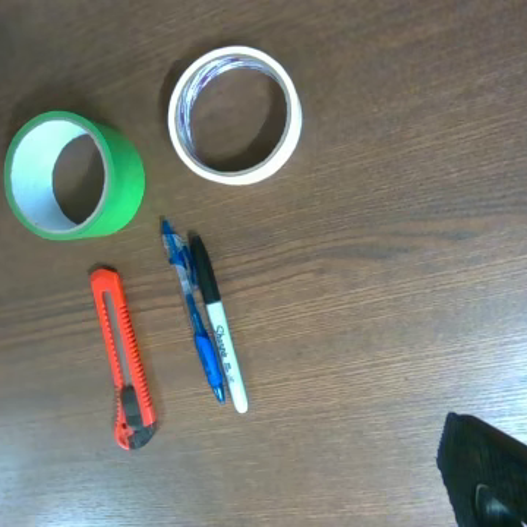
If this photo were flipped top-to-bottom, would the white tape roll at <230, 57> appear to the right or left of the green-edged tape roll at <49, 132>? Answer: Right.
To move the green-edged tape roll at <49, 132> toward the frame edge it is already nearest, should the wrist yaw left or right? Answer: Right.
